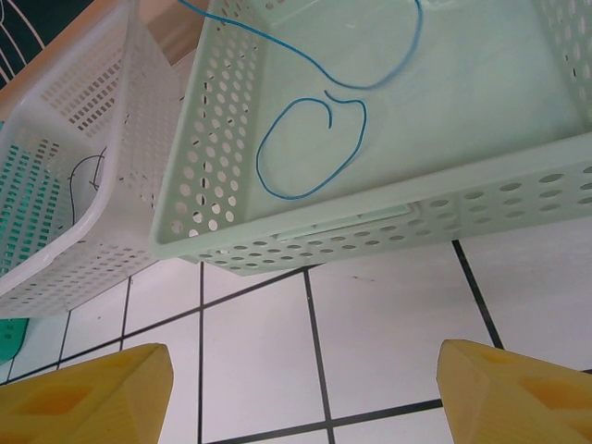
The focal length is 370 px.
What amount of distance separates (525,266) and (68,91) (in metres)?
0.570

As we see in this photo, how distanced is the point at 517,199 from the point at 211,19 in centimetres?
30.4

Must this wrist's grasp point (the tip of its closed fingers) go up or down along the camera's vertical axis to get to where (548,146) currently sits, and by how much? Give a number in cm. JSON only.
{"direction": "up", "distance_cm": 6.2}

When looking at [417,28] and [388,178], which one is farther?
[417,28]

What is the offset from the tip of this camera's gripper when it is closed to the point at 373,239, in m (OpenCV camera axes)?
(0.043, -0.027, 0.118)

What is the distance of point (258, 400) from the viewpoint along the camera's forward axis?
0.782 ft

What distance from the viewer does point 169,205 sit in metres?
0.246

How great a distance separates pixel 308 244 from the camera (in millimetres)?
220

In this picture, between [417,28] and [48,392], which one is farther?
[417,28]

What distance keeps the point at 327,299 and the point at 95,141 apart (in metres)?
0.477

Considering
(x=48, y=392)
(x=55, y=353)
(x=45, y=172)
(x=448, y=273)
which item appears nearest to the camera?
(x=48, y=392)

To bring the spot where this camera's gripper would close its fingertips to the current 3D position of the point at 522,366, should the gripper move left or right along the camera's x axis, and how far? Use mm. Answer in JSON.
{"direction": "right", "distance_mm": 44}

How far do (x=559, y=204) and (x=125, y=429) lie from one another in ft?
0.627

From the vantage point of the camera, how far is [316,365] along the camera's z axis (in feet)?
0.745

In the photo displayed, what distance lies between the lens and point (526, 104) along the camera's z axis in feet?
0.726

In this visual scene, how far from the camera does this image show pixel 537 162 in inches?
5.08

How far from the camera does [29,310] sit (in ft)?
1.166

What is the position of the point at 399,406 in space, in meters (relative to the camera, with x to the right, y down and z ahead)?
(0.055, 0.096, 0.193)

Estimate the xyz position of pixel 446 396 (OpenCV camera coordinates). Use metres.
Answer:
(0.037, 0.042, 0.089)

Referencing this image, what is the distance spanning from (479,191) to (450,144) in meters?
0.093

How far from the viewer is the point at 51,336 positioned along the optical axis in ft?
1.329

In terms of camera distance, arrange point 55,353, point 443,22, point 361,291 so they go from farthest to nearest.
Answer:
point 55,353 > point 443,22 > point 361,291

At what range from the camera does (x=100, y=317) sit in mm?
370

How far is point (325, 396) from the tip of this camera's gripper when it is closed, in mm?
141

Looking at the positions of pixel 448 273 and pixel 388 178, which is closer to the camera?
pixel 448 273

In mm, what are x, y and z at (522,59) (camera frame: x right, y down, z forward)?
(147, -108, 235)

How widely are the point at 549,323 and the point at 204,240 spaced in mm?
180
